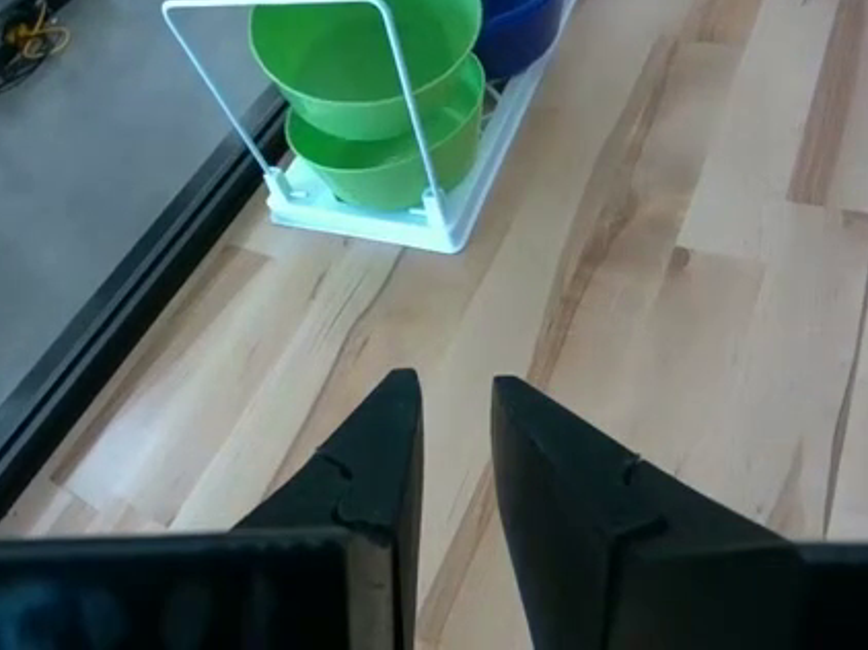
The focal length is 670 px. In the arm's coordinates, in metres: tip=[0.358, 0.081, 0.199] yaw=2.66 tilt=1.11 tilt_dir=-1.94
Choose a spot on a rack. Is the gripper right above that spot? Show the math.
Rack: pixel (428, 227)
Spot straight below the gripper: below the image
Gap right in the image ≈ -0.031 m
Gap up in the image ≈ 0.221 m
Image right, in the arm's axes = (cos(yaw), sin(yaw)) = (cos(2.66), sin(2.66)) = (-0.886, 0.463)
Image up, in the arm's axes = (-sin(yaw), cos(yaw)) = (-0.463, -0.886)
Move = gap right × image right + gap up × image up = -0.031 × (-0.886, 0.463) + 0.221 × (-0.463, -0.886) = (-0.075, -0.210) m
Target = tip + move = (0.358, 0.081) + (-0.075, -0.210) = (0.283, -0.129) m
Length of the move = √((-0.075)² + (-0.210)²) = 0.223 m
Lined up (within 0.02 m)? 0.223 ≥ 0.02, so no
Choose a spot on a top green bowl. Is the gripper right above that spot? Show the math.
Top green bowl: pixel (319, 44)
Spot straight below the gripper: below the image
Gap right in the image ≈ -0.068 m
Gap up in the image ≈ 0.269 m
Image right, in the arm's axes = (cos(yaw), sin(yaw)) = (cos(2.66), sin(2.66)) = (-0.886, 0.463)
Image up, in the arm's axes = (-sin(yaw), cos(yaw)) = (-0.463, -0.886)
Move = gap right × image right + gap up × image up = -0.068 × (-0.886, 0.463) + 0.269 × (-0.463, -0.886) = (-0.064, -0.270) m
Target = tip + move = (0.358, 0.081) + (-0.064, -0.270) = (0.294, -0.189) m
Length of the move = √((-0.064)² + (-0.270)²) = 0.277 m
Lined up (within 0.02 m)? 0.277 ≥ 0.02, so no
